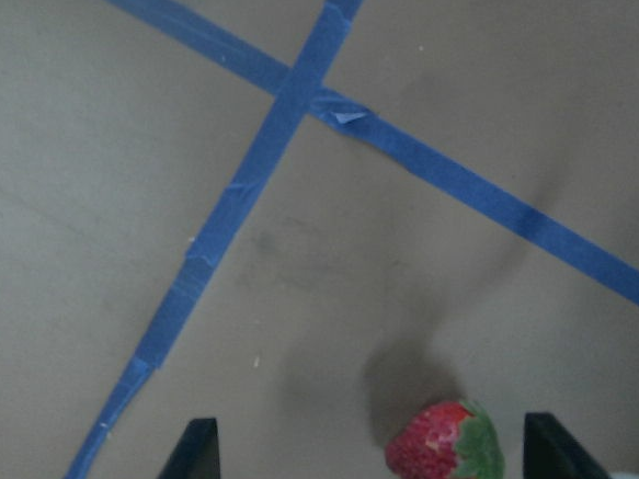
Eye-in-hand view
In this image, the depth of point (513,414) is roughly 17 centimetres.
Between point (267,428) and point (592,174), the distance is 14 centimetres.
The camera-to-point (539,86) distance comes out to 16 centimetres.
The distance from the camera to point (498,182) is 16 centimetres.
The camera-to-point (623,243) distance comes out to 17 centimetres.
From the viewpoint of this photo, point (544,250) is 17 centimetres away.
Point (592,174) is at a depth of 16 centimetres.
